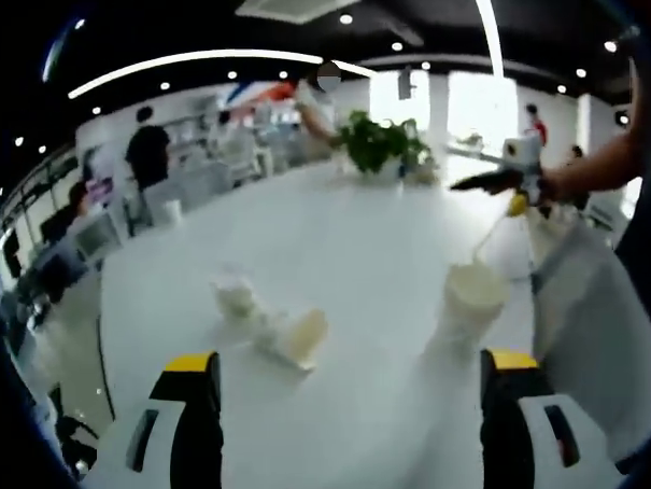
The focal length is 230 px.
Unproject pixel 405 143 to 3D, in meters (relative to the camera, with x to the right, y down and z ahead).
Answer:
(0.293, -0.384, 0.769)

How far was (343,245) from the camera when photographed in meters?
0.495

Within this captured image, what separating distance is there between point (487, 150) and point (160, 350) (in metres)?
3.849

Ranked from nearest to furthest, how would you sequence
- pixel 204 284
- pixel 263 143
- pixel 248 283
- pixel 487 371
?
pixel 487 371, pixel 248 283, pixel 204 284, pixel 263 143

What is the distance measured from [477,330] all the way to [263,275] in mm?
365

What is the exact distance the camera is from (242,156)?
2726mm

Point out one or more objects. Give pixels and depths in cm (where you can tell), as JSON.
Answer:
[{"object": "tipped cup", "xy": [299, 336], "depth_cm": 23.3}, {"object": "upright paper cup", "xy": [472, 301]}, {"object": "white table", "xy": [331, 223], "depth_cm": 59.4}]

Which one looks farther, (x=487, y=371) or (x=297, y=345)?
(x=297, y=345)

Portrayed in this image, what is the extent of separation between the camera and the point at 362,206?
2.243 ft

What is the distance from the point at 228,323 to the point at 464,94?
5604 mm

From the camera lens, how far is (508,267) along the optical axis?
1.184 ft

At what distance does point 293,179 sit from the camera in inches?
43.06

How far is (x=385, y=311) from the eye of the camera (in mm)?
318

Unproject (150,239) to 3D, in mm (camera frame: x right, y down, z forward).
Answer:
(-655, -28, 667)

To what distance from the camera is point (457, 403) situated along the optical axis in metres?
0.175

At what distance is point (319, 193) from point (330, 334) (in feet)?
2.071

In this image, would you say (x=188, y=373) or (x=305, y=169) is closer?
(x=188, y=373)

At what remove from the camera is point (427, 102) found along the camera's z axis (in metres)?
4.160
